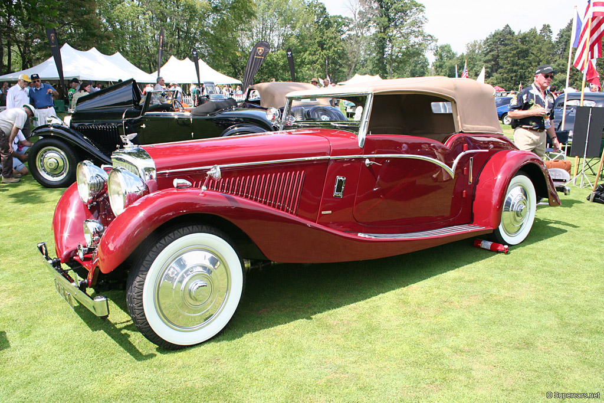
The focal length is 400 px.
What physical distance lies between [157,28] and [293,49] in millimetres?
19232

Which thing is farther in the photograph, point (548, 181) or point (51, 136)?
point (51, 136)

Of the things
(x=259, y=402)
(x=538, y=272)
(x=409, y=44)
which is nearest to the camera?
(x=259, y=402)

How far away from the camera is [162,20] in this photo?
42469 mm

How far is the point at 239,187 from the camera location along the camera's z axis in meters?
2.94

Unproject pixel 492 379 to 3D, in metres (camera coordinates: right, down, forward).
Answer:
(1.10, 1.02, 2.32)

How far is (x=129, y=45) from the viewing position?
40.4 m

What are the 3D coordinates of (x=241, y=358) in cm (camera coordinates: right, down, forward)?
(-38, 98, 251)

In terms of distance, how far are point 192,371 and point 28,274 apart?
7.65 feet

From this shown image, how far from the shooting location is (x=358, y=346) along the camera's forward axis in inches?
104

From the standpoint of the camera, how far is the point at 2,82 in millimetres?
24734

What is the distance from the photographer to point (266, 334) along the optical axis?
9.14 feet

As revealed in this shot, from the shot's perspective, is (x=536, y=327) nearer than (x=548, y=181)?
Yes

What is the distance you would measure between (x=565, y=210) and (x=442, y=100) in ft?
11.5

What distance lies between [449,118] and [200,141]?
2618mm

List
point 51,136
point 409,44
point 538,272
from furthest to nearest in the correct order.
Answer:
point 409,44 → point 51,136 → point 538,272

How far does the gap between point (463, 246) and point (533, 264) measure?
76 cm

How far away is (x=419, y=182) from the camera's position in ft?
12.0

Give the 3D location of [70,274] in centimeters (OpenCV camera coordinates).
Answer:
(-217, 69, 378)

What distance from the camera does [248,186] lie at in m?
2.97

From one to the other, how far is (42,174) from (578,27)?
12.3 metres

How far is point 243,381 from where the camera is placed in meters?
2.30

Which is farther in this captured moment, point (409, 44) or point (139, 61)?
point (409, 44)
